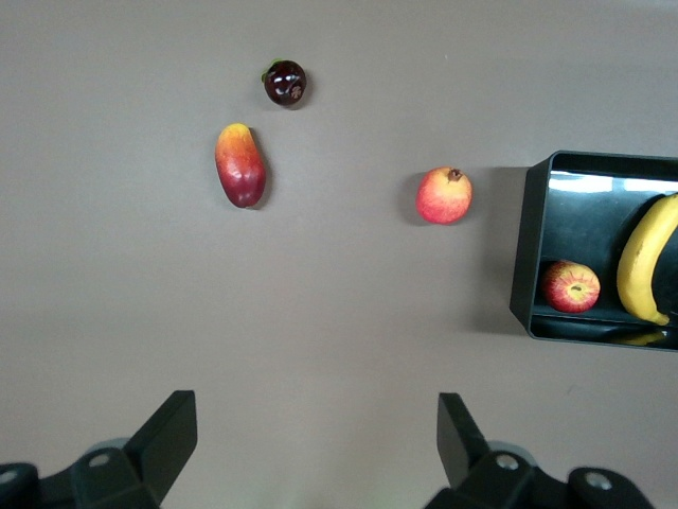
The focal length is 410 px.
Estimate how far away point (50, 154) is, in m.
0.654
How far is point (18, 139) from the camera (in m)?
0.654
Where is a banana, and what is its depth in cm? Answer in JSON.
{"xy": [644, 261], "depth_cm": 56.8}
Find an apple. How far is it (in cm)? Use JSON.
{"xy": [572, 286], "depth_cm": 55.5}
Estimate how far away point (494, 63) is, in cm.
58.7
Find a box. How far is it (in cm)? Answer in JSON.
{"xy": [527, 244], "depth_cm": 57.1}
